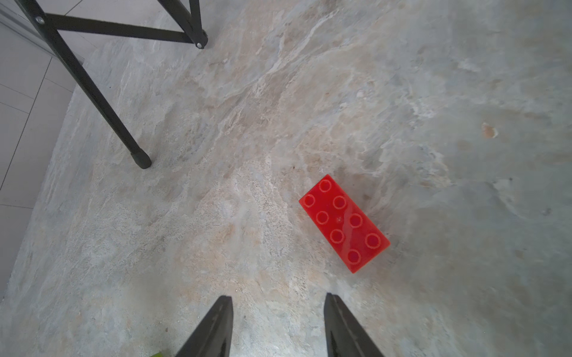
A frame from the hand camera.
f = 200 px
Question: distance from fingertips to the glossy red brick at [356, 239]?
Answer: 7 centimetres

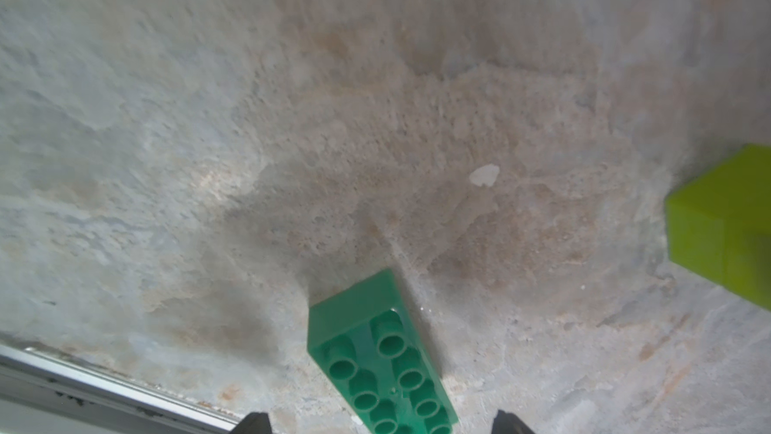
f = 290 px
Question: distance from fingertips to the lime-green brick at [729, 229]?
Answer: 12 centimetres

